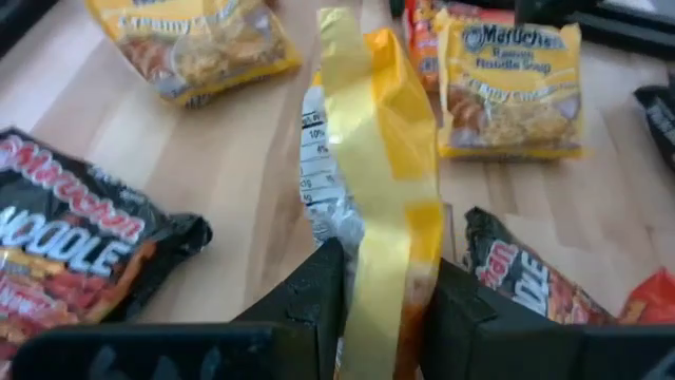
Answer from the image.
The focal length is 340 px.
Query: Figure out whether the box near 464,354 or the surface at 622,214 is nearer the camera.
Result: not in view
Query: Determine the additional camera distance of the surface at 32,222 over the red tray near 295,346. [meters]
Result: not in this picture
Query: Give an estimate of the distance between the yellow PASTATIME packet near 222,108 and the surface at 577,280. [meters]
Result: yellow PASTATIME packet not found
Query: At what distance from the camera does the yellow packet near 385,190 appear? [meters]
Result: 0.072
